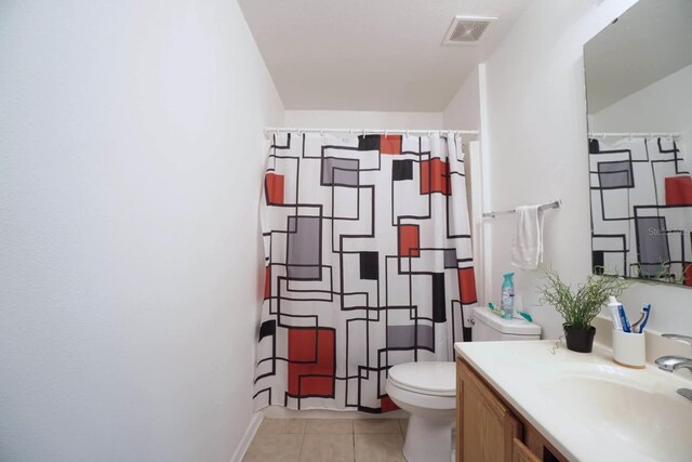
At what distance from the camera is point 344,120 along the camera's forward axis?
2492 mm

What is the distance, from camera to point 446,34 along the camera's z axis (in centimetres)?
153

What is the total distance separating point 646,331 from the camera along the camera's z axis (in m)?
0.84

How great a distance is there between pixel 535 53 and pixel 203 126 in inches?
62.6

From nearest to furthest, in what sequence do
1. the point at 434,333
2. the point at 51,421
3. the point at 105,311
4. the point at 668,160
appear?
the point at 51,421 < the point at 105,311 < the point at 668,160 < the point at 434,333

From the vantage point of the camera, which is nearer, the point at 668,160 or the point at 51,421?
the point at 51,421

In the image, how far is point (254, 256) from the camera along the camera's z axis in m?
1.69

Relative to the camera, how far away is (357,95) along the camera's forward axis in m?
2.21

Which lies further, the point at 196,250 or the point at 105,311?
the point at 196,250

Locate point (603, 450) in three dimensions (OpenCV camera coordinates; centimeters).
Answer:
(47, 40, 49)

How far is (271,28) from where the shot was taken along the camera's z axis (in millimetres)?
1513

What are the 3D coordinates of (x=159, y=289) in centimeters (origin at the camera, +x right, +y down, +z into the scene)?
(-57, 18, 82)

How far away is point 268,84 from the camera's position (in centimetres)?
193

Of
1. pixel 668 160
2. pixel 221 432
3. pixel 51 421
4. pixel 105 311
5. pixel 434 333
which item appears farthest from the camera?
pixel 434 333

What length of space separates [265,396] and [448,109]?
2.62m

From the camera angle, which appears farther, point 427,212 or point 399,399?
point 427,212

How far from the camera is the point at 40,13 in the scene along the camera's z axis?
0.50 metres

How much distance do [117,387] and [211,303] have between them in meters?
0.48

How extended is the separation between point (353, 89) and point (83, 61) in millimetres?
1809

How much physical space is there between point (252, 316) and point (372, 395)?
3.02 feet

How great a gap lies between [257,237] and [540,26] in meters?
1.88

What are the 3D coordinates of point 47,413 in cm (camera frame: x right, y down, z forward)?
(-57, 35, 52)

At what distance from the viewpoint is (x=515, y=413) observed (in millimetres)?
678
